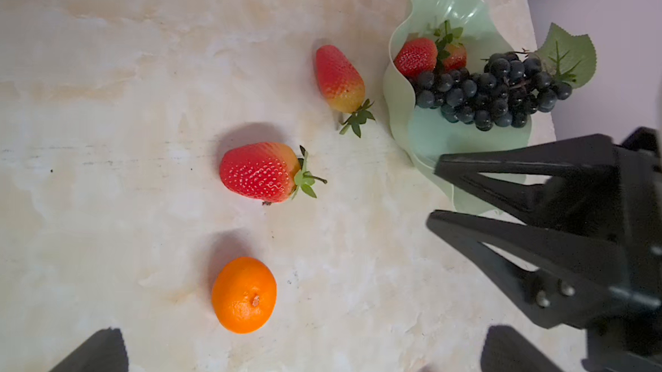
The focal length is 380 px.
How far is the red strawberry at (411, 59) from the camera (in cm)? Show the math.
Physical size ≈ 4.8 cm
Edges: (395, 66), (436, 49)
Size in pixels = √((436 − 395)² + (66 − 49)²) = 44 px
Depth = focal length × physical size ÷ size in pixels = 380 × 4.8 ÷ 44 = 41.5 cm
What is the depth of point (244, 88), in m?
0.296
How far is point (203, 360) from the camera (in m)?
0.242
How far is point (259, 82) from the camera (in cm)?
30.6
